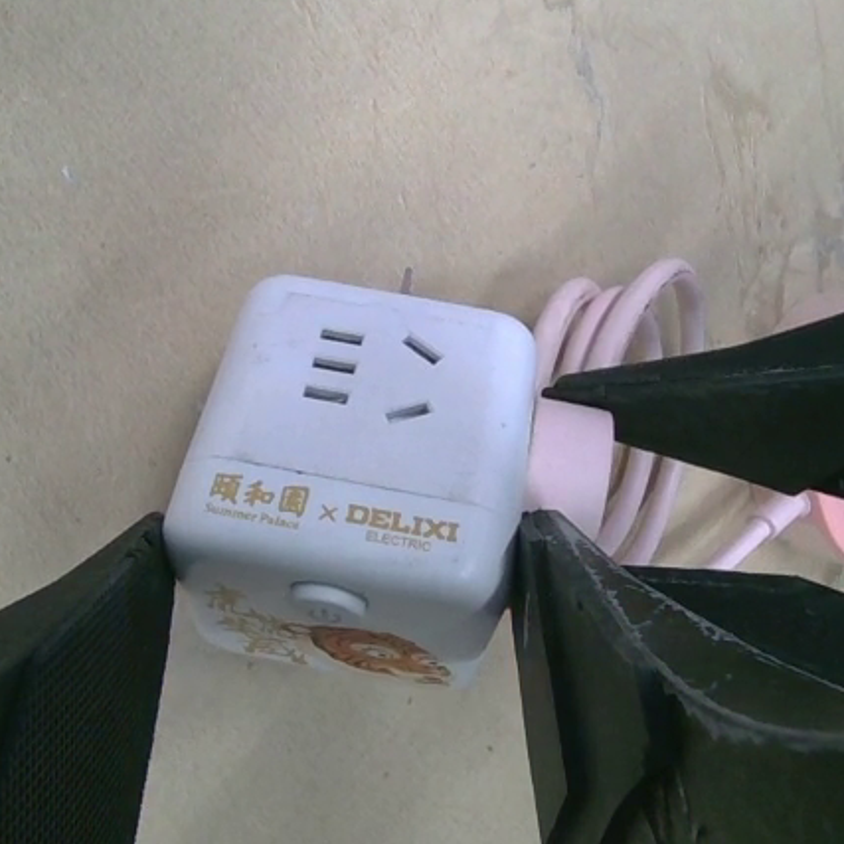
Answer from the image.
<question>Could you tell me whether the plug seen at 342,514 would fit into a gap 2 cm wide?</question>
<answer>no</answer>
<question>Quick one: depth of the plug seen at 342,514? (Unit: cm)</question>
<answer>13.2</answer>
